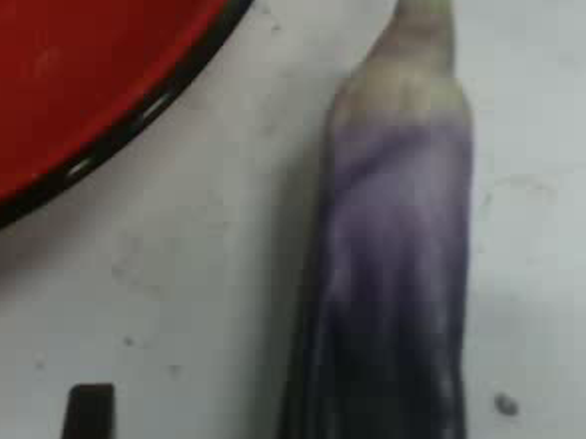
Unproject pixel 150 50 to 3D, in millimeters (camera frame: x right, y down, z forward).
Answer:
(-27, -33, 230)

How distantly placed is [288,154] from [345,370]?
0.057 meters

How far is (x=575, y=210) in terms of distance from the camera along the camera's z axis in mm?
250

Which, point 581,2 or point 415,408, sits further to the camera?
point 581,2

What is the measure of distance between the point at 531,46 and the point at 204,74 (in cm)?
6.9

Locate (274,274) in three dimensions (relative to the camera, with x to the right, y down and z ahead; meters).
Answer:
(-0.004, 0.011, 0.244)

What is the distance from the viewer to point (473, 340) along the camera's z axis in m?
0.242

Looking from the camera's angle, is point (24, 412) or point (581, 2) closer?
point (24, 412)

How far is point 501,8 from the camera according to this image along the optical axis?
261mm

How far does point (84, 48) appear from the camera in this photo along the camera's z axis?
0.821 ft

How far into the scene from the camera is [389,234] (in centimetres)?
21.8

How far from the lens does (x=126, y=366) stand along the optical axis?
238 mm

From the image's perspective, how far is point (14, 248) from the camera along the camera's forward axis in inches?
9.61

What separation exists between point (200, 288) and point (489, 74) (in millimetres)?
75

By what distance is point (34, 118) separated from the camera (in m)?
0.245

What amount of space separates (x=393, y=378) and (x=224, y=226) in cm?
5.4

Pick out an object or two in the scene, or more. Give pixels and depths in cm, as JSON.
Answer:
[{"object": "round red plate", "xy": [138, 126], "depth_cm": 21.8}, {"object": "slim purple eggplant", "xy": [393, 306], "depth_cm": 21.5}]

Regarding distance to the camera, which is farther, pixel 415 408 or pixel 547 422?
pixel 547 422
